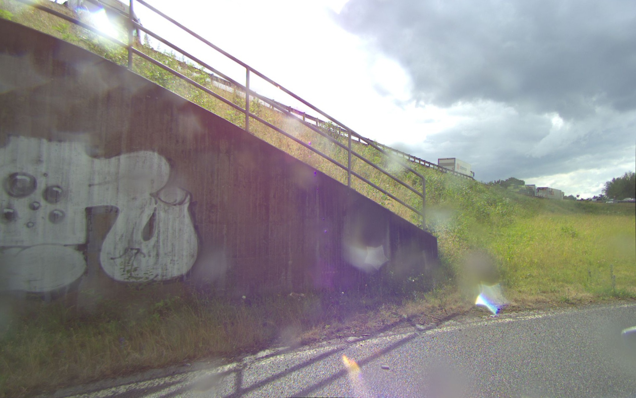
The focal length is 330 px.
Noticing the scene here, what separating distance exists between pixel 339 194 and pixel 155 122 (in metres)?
3.41

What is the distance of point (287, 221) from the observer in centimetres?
591

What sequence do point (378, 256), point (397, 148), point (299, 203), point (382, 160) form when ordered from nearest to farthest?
1. point (299, 203)
2. point (378, 256)
3. point (382, 160)
4. point (397, 148)

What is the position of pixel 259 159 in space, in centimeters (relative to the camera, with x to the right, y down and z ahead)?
(-107, -72, 577)

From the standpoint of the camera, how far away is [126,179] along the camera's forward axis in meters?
4.76

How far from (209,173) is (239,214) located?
0.81 meters

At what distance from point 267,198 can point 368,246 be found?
225 cm

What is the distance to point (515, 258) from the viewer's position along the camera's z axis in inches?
372

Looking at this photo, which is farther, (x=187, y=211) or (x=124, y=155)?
(x=187, y=211)

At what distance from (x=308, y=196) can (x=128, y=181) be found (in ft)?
9.55

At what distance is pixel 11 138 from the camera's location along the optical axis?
13.5 ft

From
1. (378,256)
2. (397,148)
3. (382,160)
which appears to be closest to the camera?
(378,256)

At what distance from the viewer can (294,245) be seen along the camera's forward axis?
5.90 m

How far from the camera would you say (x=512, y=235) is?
13.1 m

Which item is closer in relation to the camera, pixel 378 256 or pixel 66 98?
pixel 66 98

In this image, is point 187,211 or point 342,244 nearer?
point 187,211

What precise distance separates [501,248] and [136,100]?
10.8m

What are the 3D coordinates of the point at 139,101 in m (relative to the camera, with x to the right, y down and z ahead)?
(-2.69, -1.42, 4.85)

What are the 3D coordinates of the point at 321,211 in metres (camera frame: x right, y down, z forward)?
(0.03, 0.19, 6.23)

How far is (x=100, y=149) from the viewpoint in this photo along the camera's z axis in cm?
463

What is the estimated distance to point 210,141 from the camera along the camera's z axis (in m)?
5.41

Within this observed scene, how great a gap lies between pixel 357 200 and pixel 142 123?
397 centimetres

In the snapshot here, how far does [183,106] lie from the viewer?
517 centimetres
